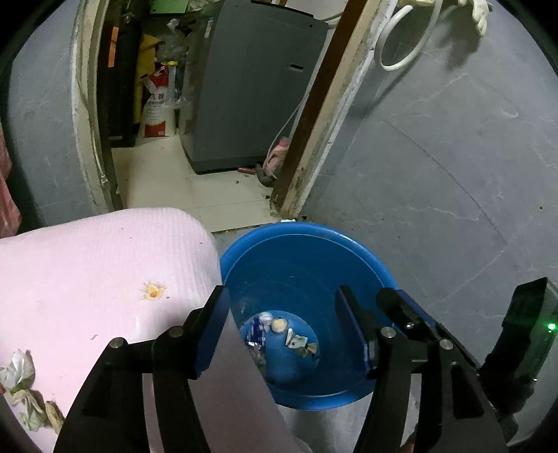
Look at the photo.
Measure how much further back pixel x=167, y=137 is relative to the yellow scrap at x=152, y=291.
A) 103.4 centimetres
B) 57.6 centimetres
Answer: A
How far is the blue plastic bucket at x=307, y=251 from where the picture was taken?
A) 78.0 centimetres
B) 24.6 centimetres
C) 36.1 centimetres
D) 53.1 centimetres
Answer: C
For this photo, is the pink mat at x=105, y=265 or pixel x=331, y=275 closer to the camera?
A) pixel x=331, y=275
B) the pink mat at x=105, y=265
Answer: B
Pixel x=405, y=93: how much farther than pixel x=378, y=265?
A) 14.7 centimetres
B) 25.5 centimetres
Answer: A
